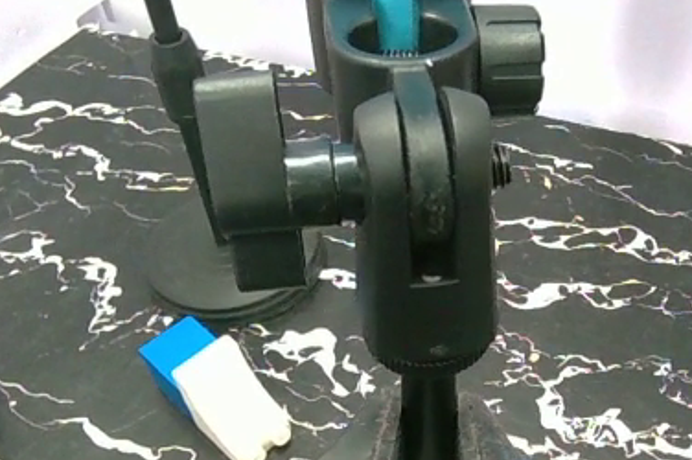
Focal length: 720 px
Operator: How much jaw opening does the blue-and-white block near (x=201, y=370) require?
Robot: about 3.7 centimeters
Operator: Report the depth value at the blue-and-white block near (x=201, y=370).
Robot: about 33.8 centimeters
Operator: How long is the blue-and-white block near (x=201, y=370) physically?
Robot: about 8.2 centimeters
